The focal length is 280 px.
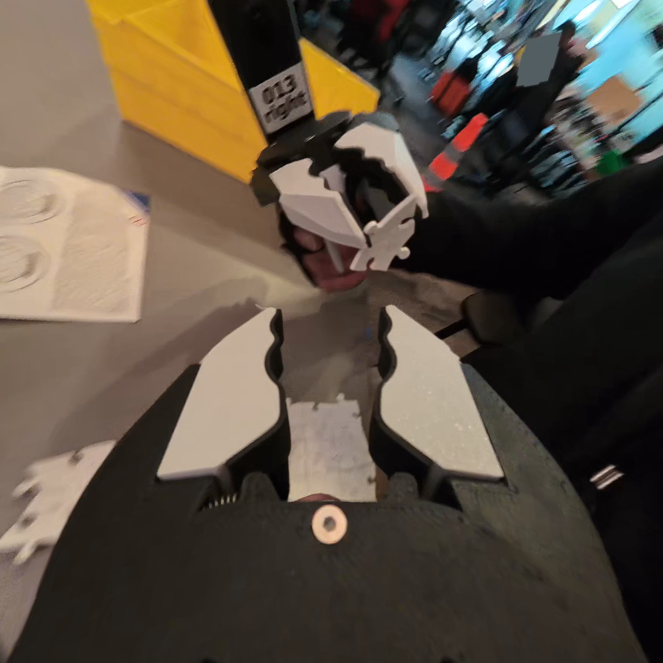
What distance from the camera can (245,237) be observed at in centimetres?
32.3

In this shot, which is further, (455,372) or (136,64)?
(136,64)

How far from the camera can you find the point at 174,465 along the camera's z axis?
6.2 centimetres

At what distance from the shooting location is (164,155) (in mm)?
327

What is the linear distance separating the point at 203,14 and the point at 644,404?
0.634 m

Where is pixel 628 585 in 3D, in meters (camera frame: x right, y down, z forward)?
(0.156, 0.133, 0.146)

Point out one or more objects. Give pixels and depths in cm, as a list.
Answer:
- paper instruction sheet (71, 247): 23.5 cm
- table (89, 376): 20.1 cm
- white curved puzzle shell (328, 443): 25.5 cm

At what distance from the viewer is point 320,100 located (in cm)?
43.8

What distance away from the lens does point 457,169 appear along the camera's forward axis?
2.695 metres

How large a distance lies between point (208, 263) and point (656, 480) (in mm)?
372

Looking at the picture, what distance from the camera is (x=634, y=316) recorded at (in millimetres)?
200

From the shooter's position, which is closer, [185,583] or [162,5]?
[185,583]

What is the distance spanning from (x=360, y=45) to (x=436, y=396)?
2674 millimetres

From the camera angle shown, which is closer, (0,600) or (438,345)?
(438,345)

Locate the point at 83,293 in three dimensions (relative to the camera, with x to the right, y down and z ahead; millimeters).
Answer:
(-200, -31, 224)

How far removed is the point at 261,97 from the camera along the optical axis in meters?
0.190

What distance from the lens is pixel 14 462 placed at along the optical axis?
167mm

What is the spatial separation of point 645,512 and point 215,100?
0.465 meters
